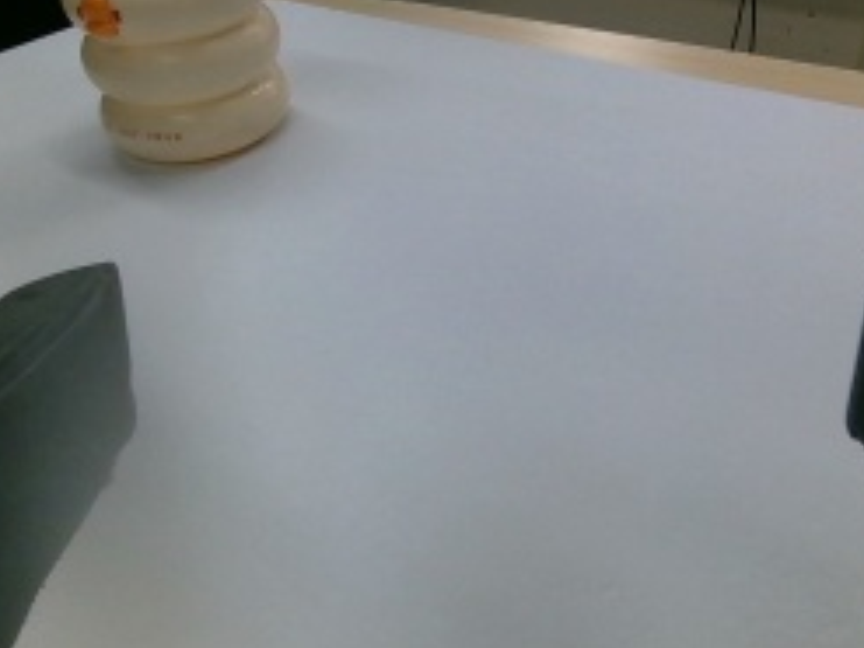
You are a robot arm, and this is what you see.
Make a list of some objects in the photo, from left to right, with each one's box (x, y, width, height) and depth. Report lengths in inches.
- cream ceramic cup: [80, 4, 200, 101]; 14.4 in
- cream ceramic cup: [101, 67, 189, 94]; 15.2 in

